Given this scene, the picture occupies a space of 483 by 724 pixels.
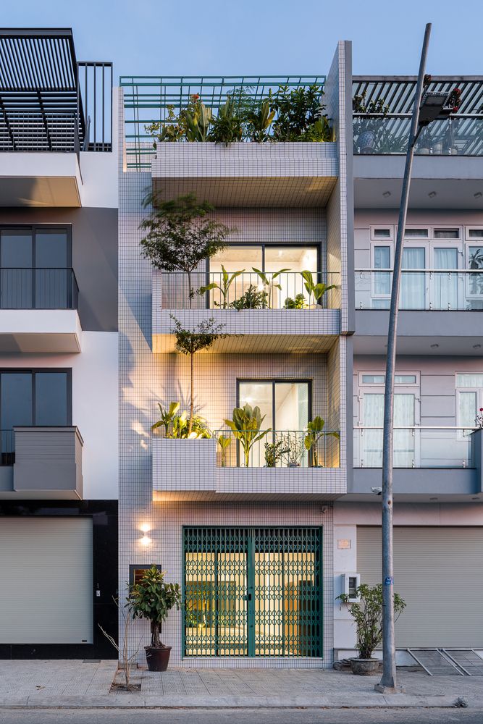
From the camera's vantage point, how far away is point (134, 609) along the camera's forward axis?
671 inches

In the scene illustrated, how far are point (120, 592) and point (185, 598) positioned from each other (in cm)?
141

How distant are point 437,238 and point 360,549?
7.38 meters

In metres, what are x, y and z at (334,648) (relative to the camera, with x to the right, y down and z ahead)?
(2.01, 6.15, 17.95)

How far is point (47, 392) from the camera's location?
18.6 m

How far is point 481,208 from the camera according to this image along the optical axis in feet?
64.2

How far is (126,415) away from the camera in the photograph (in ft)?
61.0

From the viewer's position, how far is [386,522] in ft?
49.2

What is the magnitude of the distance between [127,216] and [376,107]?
6.26 metres

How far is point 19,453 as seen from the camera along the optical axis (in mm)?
17156

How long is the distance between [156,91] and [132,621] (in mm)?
12166

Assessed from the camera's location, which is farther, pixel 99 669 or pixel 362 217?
pixel 362 217

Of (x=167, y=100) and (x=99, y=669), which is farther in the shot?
(x=167, y=100)

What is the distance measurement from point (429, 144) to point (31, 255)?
925cm

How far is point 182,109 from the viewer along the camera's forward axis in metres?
19.5

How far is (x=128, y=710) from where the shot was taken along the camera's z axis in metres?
13.6

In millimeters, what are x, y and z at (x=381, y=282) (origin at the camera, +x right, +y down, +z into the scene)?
(3046, -1728, 18219)

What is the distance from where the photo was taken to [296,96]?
62.2 ft

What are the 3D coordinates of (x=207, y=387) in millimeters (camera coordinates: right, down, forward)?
(-773, 584, 18984)

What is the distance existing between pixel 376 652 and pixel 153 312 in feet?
28.6
